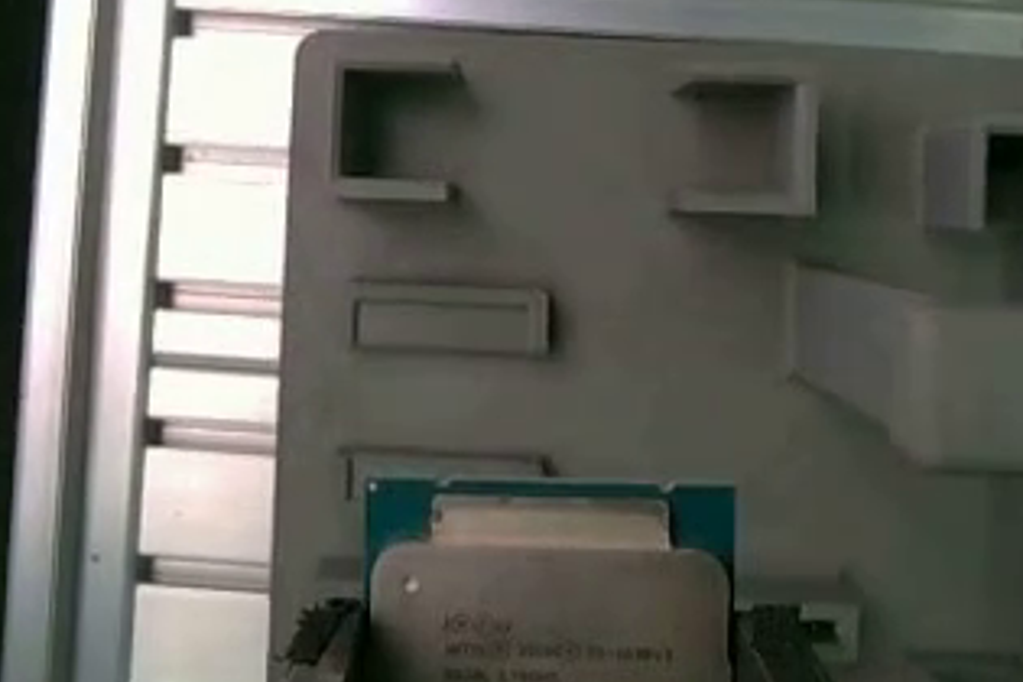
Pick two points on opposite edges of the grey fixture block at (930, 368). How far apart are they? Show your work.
Real size ≈ 2.8 cm
Endpoints: (914, 459), (943, 302)
Size in the image = √((943 - 914)² + (459 - 302)²) = 160 px
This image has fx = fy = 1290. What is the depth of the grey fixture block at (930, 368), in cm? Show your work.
Distance = focal length · real size / size in the image = 1290 · 2.8 / 160 = 22.6 cm
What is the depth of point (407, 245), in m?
0.366
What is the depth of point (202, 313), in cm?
37.5
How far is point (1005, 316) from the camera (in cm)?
22.5
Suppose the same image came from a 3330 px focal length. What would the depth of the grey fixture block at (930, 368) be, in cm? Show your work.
Distance = focal length · real size / size in the image = 3330 · 2.8 / 160 = 58.3 cm
